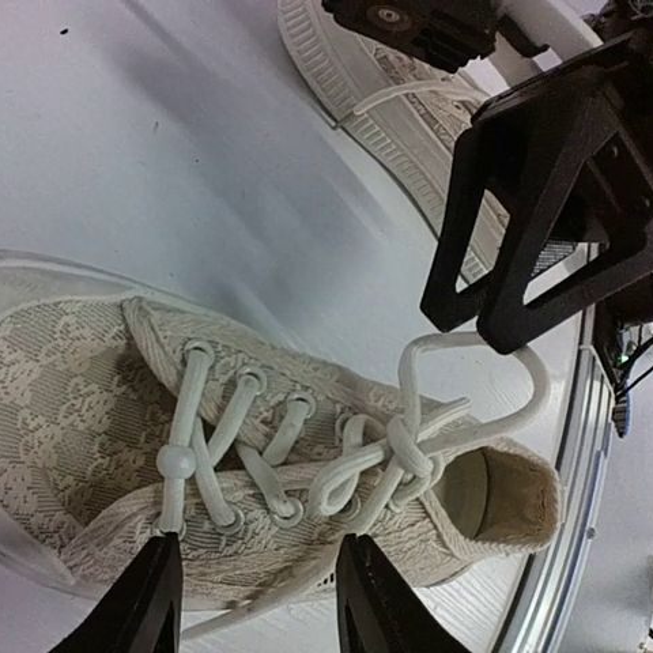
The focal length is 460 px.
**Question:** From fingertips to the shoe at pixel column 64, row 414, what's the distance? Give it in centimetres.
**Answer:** 6.2 cm

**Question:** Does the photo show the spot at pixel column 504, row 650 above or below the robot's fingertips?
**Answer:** below

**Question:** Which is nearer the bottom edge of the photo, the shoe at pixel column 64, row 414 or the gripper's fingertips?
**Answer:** the gripper's fingertips

